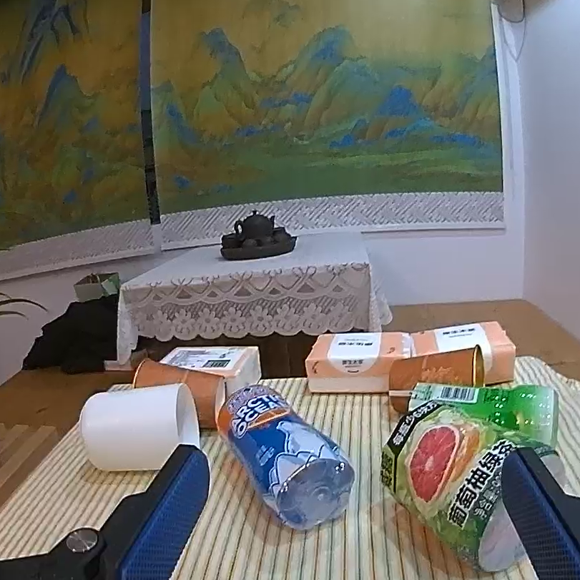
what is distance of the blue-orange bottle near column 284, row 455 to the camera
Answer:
Approximately 27.7 cm
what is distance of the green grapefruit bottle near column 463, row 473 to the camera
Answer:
Approximately 23.1 cm
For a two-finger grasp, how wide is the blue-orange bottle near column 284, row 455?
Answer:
Approximately 5.8 cm
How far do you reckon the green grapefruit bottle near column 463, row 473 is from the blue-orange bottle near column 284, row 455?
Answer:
Approximately 11.5 cm
